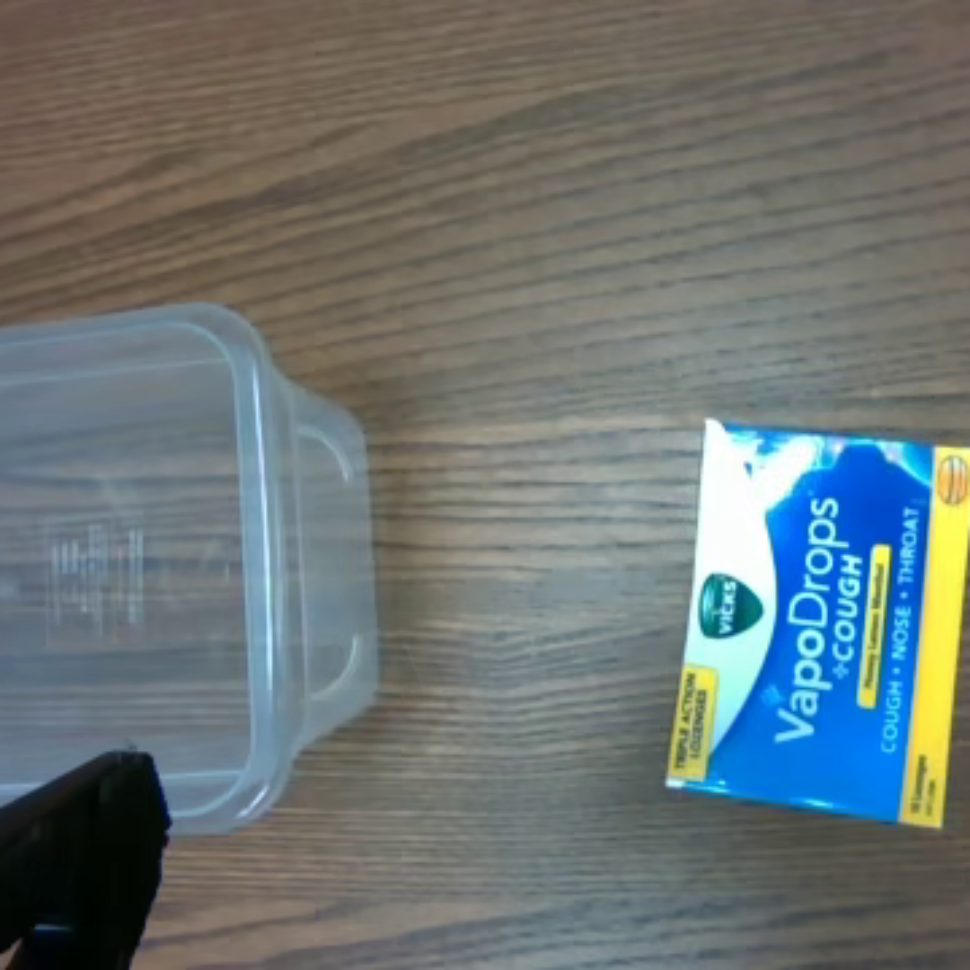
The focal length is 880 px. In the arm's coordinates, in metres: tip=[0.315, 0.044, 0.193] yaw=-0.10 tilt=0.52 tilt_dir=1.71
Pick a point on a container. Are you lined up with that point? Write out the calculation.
Container: pixel (44, 580)
Going straight down, the gripper lands at: (650, 633)
Offset right in the picture ≈ -0.232 m
Offset up in the picture ≈ 0.016 m
Picture right, in the arm's axes = (cos(yaw), sin(yaw)) = (cos(-0.10), sin(-0.10)) = (0.995, -0.100)
Picture up, in the arm's axes = (-sin(yaw), cos(yaw)) = (0.100, 0.995)
Move = offset right × picture right + offset up × picture up = -0.232 × (0.995, -0.100) + 0.016 × (0.100, 0.995) = (-0.229, 0.039) m
Goal = tip + move = (0.315, 0.044) + (-0.229, 0.039) = (0.086, 0.083) m
Length of the move = √((-0.229)² + 0.039²) = 0.232 m
Lined up (within 0.02 m)? 0.232 ≥ 0.02, so no
